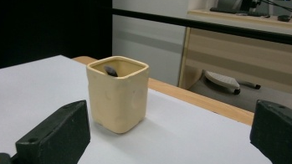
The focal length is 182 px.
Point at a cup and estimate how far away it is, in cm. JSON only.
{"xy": [118, 93], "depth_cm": 26.4}
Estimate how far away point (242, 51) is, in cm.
126.9
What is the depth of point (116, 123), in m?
0.293
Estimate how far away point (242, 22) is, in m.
1.163
